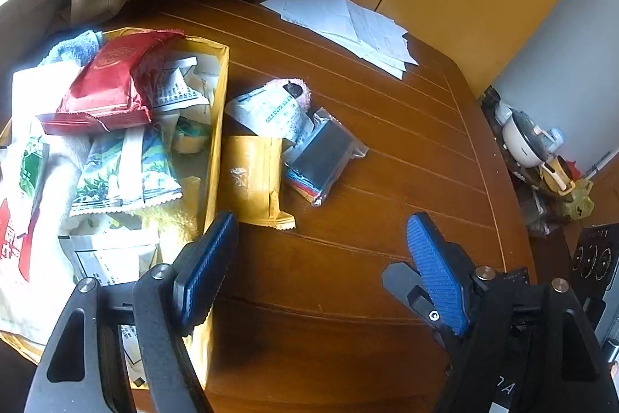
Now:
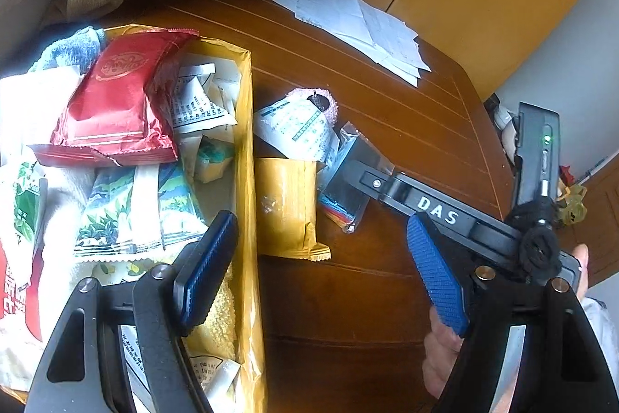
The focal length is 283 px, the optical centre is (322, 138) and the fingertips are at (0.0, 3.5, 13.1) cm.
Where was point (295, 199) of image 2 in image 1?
[260, 170]
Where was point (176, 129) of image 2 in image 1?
[158, 108]
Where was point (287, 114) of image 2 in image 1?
[261, 99]
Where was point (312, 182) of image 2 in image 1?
[277, 156]
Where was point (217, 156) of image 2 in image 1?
[192, 132]
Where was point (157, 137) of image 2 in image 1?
[138, 107]
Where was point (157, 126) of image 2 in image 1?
[138, 99]
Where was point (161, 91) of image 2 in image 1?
[145, 76]
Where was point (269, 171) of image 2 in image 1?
[239, 146]
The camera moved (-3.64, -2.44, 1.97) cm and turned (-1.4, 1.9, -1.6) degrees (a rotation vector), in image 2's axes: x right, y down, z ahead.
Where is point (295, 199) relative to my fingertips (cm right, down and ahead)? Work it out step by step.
Same point in image 1: (260, 170)
Lens distortion: small
Without the rotation = (260, 170) rotated by (1.4, -1.9, 1.6) degrees = (249, 161)
Parallax in x = 249 - 295 = -46 px
Pixels from centre = 249 - 322 = -73 px
Depth = (focal length * move right - pixels from centre * move ahead) / parallax = (283 * (-3.64) - (-73) * 1.97) / (-46) = (-1030.12 - (-143.81)) / (-46) = -886.31 / (-46) = 19.3 cm
Right of the camera = (x - centre x) * depth / focal length = (295 - 322) * 19.3 / 283 = -1.8 cm
Down from the camera = (y - centre y) * depth / focal length = (199 - 138) * 19.3 / 283 = 4.2 cm
Offset = (right, down, depth) - fingertips = (-1.8, 4.2, 19.3) - (0.0, 3.5, 13.1) = (-1.8, 0.7, 6.2) cm
Would the fingertips close on that exact spot? no
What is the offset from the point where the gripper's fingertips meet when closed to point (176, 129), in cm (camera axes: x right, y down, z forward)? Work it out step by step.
Same point in image 1: (158, 108)
Lens distortion: too large to triangulate
Depth ≈ 15.3 cm
Right of the camera ≈ -8.7 cm
Down from the camera ≈ -0.6 cm
Offset = (right, down, depth) - fingertips = (-8.7, -0.6, 15.3) - (0.0, 3.5, 13.1) = (-8.7, -4.1, 2.2) cm
Would the fingertips close on that exact spot? no
